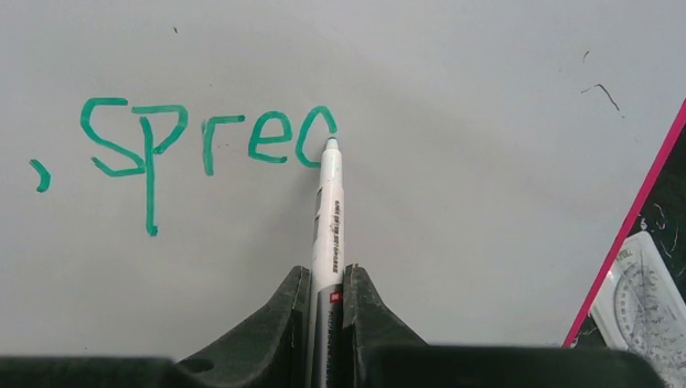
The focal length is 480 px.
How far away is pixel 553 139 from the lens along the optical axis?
0.207m

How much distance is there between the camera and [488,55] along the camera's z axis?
18.2cm

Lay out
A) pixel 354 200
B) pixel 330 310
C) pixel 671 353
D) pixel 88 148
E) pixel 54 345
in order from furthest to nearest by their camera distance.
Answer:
1. pixel 671 353
2. pixel 54 345
3. pixel 354 200
4. pixel 88 148
5. pixel 330 310

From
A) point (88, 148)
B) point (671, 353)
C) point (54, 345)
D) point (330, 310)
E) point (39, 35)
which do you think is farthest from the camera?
point (671, 353)

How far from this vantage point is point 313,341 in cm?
11.6

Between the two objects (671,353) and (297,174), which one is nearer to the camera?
(297,174)

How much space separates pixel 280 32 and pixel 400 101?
0.171ft

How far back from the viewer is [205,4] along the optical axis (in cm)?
15.8

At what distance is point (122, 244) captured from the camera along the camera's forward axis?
206mm

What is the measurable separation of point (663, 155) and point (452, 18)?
0.432ft

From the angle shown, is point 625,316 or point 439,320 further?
point 625,316

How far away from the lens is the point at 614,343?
1.199ft

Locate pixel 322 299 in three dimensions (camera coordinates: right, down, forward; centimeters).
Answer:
(-0.5, 2.9, 12.8)

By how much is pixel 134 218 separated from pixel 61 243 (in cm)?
3.3

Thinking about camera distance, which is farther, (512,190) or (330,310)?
(512,190)

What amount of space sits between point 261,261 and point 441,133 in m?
0.099

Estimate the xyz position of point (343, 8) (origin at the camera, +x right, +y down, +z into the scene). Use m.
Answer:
(0.000, -0.062, 0.165)

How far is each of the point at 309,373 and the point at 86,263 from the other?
0.145 m

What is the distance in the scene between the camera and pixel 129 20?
0.157 m

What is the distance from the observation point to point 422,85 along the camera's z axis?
18.4 cm

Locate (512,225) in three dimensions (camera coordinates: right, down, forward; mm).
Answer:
(83, 16, 232)

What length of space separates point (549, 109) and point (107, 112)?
0.564 ft

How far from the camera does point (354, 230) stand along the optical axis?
21.9 cm
